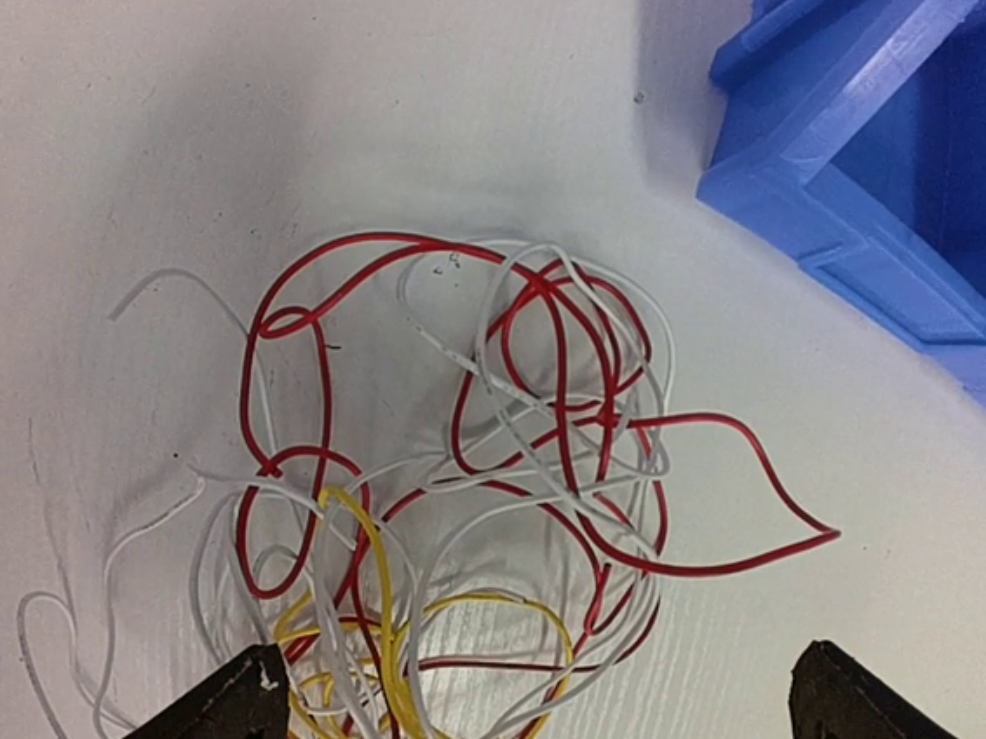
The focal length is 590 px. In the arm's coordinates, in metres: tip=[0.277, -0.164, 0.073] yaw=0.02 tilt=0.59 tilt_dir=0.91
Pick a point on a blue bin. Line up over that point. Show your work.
Blue bin: at (915, 145)
Going straight down, the gripper lands at: (441, 574)
Gap right in the image ≈ 0.210 m
Gap up in the image ≈ 0.164 m
Image right, in the arm's axes = (cos(yaw), sin(yaw)) = (cos(0.02), sin(0.02)) = (1.000, 0.020)
Image up, in the arm's axes = (-sin(yaw), cos(yaw)) = (-0.020, 1.000)
Move = gap right × image right + gap up × image up = 0.210 × (1.000, 0.020) + 0.164 × (-0.020, 1.000) = (0.207, 0.168) m
Target = tip + move = (0.277, -0.164) + (0.207, 0.168) = (0.484, 0.004) m
Length of the move = √(0.207² + 0.168²) = 0.267 m
Lined up before moving (within 0.02 m)? 0.267 ≥ 0.02, so no
